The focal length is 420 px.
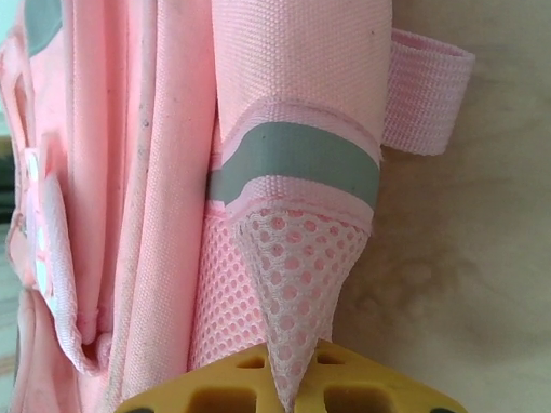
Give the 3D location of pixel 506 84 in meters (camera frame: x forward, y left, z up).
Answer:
(0.111, -0.063, 0.033)

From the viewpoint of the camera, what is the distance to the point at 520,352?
0.117 meters

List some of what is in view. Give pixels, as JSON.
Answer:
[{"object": "pink mesh side pocket", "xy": [293, 274]}]

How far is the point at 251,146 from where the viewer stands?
8.1 centimetres

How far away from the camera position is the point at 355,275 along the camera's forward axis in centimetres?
16.3

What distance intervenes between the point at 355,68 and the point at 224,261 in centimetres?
5.7

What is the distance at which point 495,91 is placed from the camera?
0.114 meters

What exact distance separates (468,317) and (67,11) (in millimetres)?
166

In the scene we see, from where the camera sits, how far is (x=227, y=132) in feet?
0.299

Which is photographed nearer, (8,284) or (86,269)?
(86,269)

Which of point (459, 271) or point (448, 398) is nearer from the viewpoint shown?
point (448, 398)

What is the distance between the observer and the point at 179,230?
113 millimetres

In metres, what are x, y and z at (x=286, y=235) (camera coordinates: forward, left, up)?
(0.074, -0.002, -0.005)

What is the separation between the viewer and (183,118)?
4.41 inches

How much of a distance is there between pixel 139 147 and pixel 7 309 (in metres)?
0.832

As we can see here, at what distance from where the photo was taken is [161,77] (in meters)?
0.112

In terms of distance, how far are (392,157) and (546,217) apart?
5.1 centimetres

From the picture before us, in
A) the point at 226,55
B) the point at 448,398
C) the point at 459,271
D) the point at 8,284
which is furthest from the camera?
the point at 8,284
